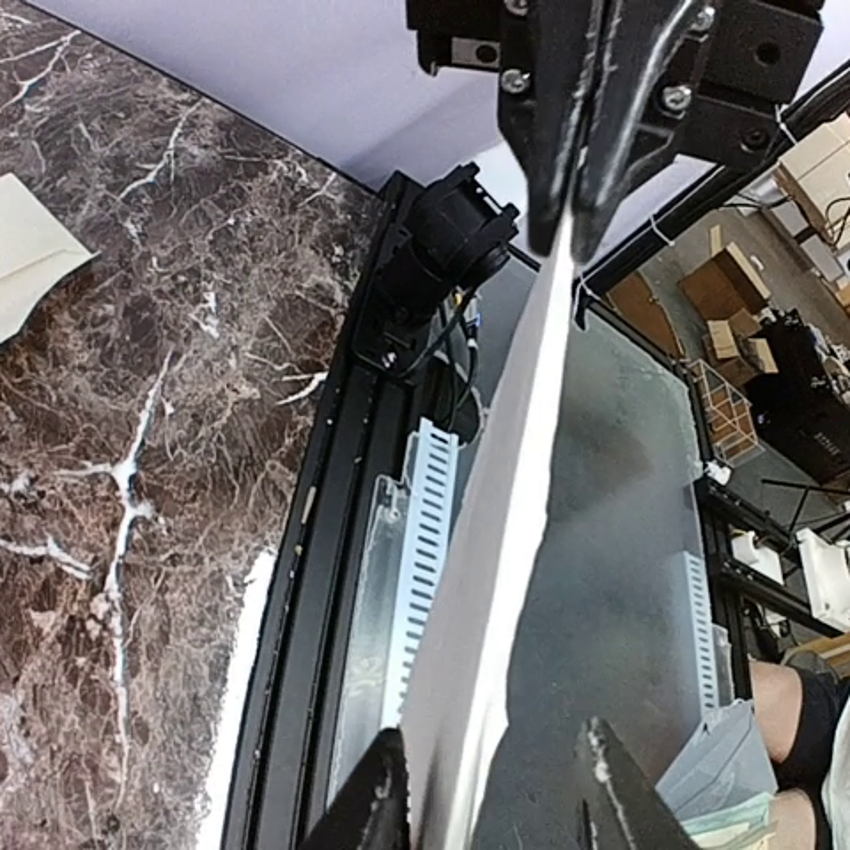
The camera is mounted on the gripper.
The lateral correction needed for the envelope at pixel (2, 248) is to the left.
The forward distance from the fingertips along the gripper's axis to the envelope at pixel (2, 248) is 11.0 inches.
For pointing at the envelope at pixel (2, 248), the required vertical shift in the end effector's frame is up.
